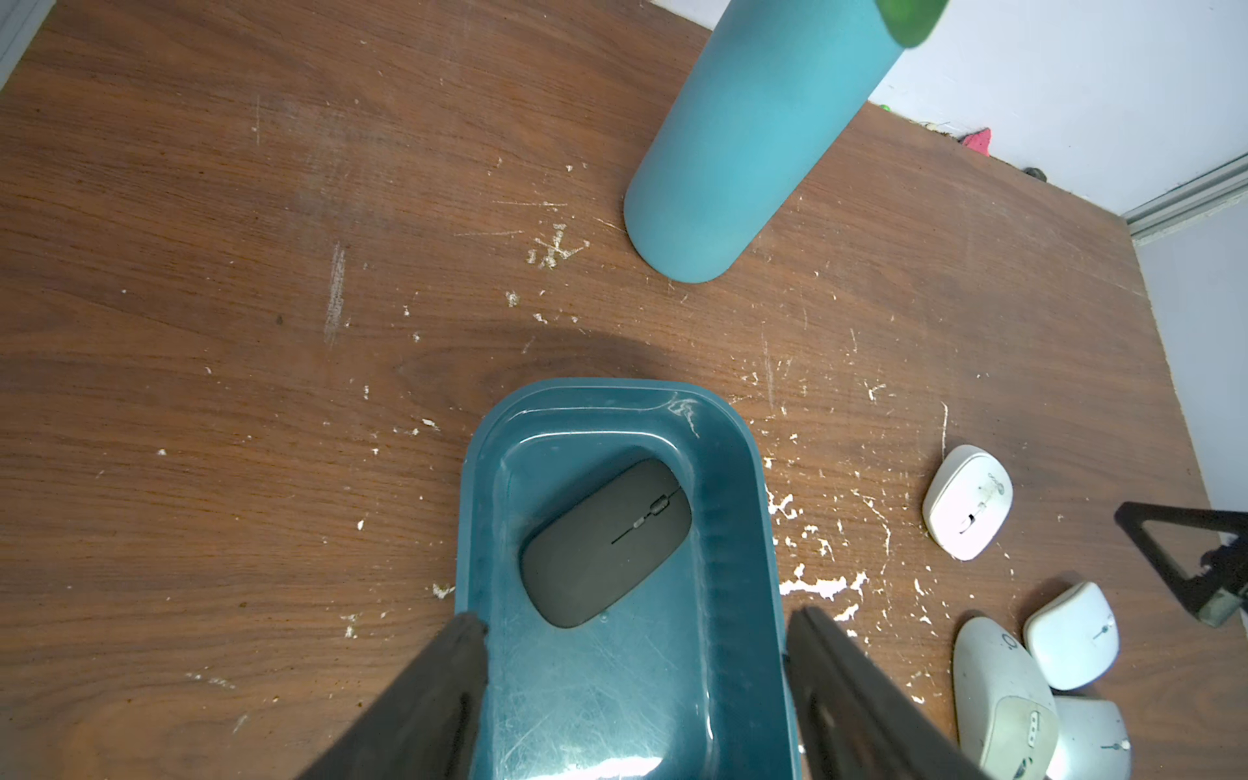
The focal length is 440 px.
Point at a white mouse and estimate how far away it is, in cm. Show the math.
Pixel: (968, 499)
Opposite edges: (939, 543), (995, 458)
Span in pixels = sqrt((995 - 939)^2 + (543 - 458)^2) = 102 px
Physical span: about 8.6 cm
Depth = focal length * physical span / span in pixels = 440 * 8.6 / 102 = 37.1 cm
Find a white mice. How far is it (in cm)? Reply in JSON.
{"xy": [1072, 626], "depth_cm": 36.5}
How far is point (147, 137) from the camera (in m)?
0.252
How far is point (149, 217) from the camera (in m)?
0.243
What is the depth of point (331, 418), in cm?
24.7
